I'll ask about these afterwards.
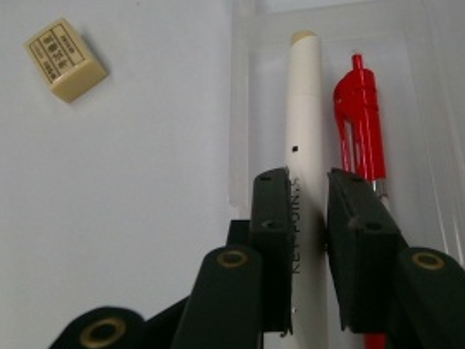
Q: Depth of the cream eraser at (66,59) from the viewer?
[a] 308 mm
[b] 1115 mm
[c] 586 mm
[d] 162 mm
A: d
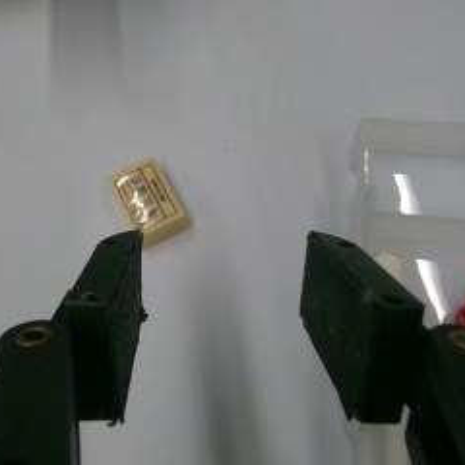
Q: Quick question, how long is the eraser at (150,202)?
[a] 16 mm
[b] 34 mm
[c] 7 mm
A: b
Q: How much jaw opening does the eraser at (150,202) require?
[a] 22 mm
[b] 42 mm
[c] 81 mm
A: a
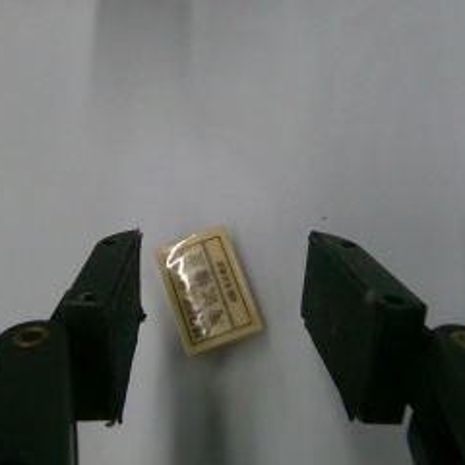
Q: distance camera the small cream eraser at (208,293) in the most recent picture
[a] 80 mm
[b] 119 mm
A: b
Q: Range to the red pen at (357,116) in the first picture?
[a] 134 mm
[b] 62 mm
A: a
